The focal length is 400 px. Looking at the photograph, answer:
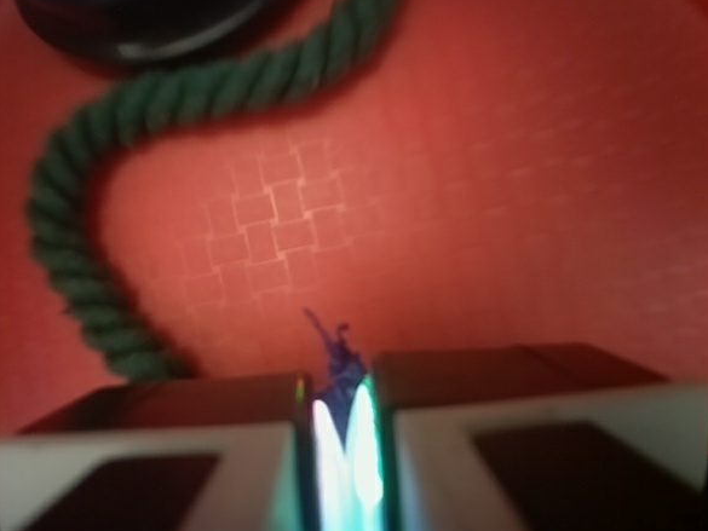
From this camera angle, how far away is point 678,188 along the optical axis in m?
0.100

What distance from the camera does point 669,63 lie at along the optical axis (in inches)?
3.96

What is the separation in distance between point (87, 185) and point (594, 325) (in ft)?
0.436

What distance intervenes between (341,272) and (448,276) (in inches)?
1.02

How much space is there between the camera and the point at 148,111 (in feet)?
0.297

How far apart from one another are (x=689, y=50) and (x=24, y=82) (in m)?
0.185

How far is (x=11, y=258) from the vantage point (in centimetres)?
9.8

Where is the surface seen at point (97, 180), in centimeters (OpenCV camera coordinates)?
(-6.6, -2.2, 9.8)

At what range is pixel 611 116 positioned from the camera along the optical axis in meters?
0.100

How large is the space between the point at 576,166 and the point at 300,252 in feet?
0.239

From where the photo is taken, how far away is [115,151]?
9.8cm

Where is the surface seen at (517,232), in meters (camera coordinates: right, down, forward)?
(0.040, -0.008, 0.099)

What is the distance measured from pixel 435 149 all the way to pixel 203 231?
6.1cm

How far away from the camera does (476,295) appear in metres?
0.098

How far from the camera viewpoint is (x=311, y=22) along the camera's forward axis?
0.100 metres

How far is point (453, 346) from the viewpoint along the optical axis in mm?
97

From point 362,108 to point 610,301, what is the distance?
7.9cm

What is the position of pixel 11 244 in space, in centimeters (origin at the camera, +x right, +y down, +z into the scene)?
(-9.1, -0.5, 9.8)
